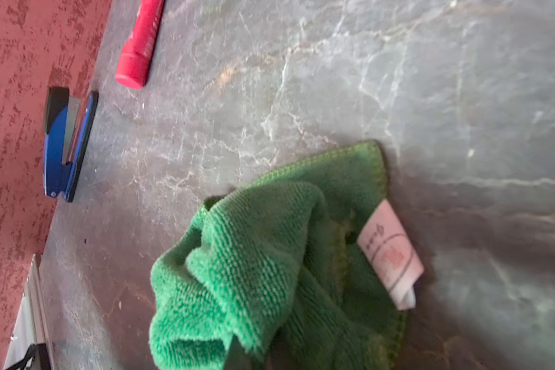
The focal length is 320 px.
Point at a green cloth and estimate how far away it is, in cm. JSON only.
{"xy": [267, 267], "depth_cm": 8.8}
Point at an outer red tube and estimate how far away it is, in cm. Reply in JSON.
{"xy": [131, 72], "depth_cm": 32.5}
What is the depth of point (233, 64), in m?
0.228
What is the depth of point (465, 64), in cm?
11.7
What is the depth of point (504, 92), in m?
0.106
